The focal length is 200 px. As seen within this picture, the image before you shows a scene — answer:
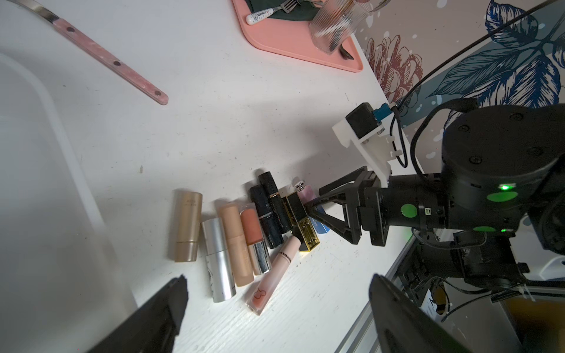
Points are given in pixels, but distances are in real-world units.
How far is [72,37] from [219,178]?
0.20 metres

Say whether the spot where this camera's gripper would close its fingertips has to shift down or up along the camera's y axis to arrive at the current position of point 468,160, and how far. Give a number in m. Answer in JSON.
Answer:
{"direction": "up", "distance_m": 0.058}

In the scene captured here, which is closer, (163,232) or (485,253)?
(163,232)

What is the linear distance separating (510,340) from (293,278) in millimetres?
729

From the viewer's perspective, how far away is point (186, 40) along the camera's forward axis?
0.28 metres

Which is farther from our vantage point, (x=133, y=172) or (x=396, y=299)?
(x=133, y=172)

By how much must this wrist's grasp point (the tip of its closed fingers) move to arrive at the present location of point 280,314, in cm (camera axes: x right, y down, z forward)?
(0.2, 10.7, 14.1)

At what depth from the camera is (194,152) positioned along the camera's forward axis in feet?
0.79

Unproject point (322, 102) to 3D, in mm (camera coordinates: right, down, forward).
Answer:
(93, -140, 421)

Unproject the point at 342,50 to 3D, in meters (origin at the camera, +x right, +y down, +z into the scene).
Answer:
(0.168, -0.305, 0.528)

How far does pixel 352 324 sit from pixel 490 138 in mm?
275

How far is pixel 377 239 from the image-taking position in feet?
0.71

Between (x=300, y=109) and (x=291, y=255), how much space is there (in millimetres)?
245

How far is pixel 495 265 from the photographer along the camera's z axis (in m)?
0.30

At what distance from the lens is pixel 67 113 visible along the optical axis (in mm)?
187

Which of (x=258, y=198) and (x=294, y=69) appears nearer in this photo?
(x=258, y=198)

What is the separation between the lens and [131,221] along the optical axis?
0.19 meters

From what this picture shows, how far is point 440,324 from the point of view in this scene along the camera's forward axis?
0.39m

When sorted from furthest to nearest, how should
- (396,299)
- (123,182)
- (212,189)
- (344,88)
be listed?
(344,88)
(212,189)
(123,182)
(396,299)

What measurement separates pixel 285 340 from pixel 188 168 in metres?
0.22

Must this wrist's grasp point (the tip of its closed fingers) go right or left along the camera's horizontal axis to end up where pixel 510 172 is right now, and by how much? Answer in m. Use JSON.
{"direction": "right", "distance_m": 0.145}

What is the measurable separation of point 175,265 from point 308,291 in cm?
17.1

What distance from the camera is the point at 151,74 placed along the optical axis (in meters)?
0.24

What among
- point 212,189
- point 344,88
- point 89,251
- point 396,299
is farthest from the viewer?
point 344,88

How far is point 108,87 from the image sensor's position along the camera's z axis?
212mm

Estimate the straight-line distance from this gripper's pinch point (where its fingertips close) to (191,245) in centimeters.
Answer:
13.0

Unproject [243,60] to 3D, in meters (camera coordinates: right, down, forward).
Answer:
(-0.060, -0.177, 0.335)
